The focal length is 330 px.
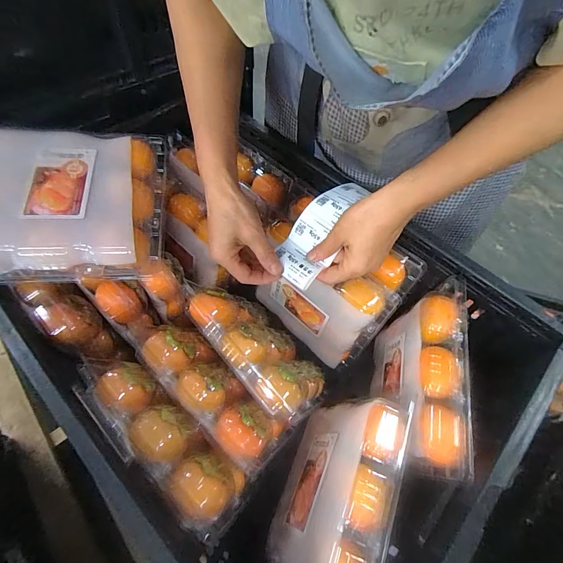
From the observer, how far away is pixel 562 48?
0.217 metres

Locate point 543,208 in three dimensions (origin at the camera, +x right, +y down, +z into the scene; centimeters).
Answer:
(120.5, -33.5, 151.1)

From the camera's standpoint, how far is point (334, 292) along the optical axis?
1.314 feet

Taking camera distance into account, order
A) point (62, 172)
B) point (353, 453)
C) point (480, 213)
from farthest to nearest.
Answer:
1. point (480, 213)
2. point (62, 172)
3. point (353, 453)

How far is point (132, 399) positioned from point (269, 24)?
1.185 ft

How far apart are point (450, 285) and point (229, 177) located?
281mm

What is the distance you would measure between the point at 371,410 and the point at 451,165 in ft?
0.788

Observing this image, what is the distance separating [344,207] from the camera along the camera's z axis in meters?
0.371

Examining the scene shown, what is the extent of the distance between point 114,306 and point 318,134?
12.44 inches

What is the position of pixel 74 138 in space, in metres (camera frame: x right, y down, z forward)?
(-0.239, -0.165, 0.380)

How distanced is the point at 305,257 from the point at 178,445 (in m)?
0.233

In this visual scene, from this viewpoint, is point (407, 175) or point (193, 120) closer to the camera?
point (407, 175)

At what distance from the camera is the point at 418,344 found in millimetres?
376

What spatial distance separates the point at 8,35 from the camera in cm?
36.0

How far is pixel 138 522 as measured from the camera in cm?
78.3

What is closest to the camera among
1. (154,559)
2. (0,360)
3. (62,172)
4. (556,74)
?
(556,74)

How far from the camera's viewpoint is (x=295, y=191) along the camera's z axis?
45.7 cm

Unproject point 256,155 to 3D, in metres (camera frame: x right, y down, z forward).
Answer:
(-0.036, -0.184, 0.479)

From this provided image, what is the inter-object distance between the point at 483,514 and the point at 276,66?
20.09 inches

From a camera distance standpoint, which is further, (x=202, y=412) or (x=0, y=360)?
(x=0, y=360)

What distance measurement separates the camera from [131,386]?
0.335 metres

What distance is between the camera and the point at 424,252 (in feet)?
1.284

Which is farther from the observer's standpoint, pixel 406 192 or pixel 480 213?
pixel 480 213
